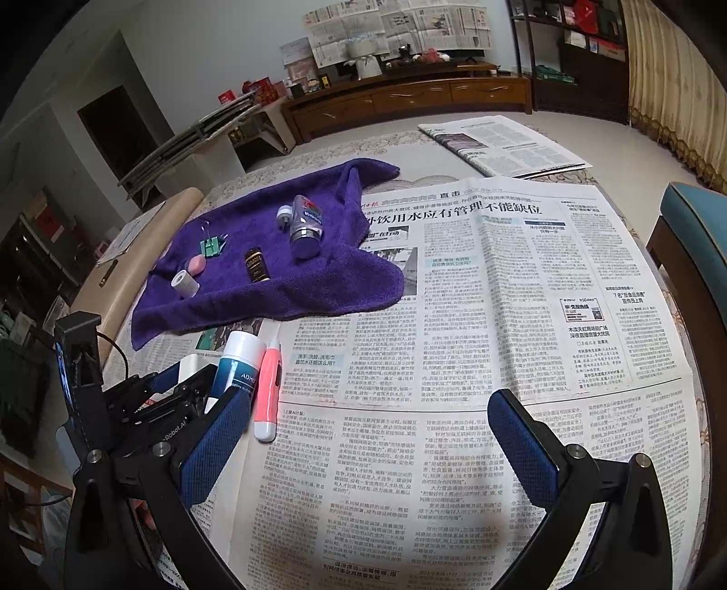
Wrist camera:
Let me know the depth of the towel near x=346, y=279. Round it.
Around 23cm.
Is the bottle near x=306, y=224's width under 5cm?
Yes.
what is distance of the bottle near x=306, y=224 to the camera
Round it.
Around 28cm.
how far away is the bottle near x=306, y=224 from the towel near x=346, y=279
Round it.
Around 9cm.
